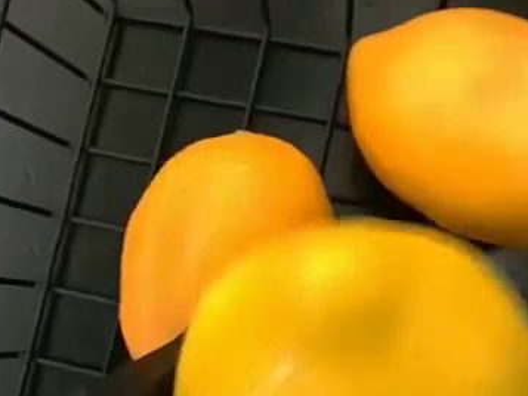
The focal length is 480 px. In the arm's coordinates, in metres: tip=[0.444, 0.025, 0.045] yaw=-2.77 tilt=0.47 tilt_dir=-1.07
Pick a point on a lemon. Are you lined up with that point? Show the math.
Lemon: pixel (370, 381)
Where the gripper would land: (364, 348)
Gap right in the picture ≈ 0.000 m
Gap up in the picture ≈ -0.002 m
Picture right, in the arm's axes = (cos(yaw), sin(yaw)) = (cos(-2.77), sin(-2.77)) = (-0.932, -0.363)
Picture up, in the arm's axes = (-sin(yaw), cos(yaw)) = (0.363, -0.932)
Move = gap right * picture right + gap up * picture up = 0.000 * (-0.932, -0.363) + (-0.002) * (0.363, -0.932) = (-0.001, 0.002) m
Target = tip + move = (0.444, 0.025) + (-0.001, 0.002) = (0.443, 0.027) m
Length of the move = sqrt((-0.001)^2 + 0.002^2) = 0.002 m
Lined up (within 0.02 m)? 0.002 < 0.02, so yes
